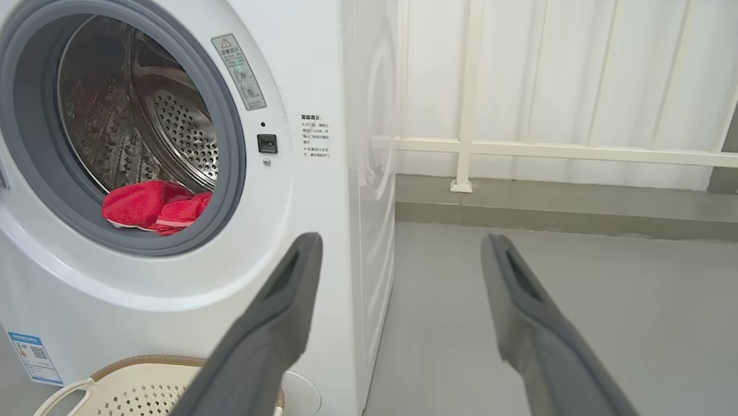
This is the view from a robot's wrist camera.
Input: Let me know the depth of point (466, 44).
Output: roughly 1.227 metres
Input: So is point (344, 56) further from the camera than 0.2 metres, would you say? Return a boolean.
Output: true
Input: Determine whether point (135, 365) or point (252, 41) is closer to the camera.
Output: point (252, 41)
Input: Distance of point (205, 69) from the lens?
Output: roughly 0.454 metres
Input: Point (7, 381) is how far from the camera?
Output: roughly 0.764 metres
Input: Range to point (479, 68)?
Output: roughly 1.352 metres
